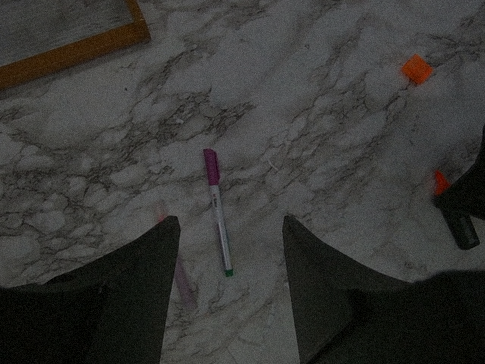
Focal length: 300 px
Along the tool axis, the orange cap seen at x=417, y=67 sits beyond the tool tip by 27 cm.
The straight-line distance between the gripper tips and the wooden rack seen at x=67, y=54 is 29 cm.
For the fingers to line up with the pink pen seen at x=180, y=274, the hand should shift 6 cm to the left.
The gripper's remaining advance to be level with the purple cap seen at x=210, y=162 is 15 cm.
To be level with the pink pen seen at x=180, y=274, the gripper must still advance 5 cm.
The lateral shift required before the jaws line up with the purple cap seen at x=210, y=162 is 3 cm to the left.
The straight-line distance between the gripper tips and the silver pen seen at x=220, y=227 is 18 cm.
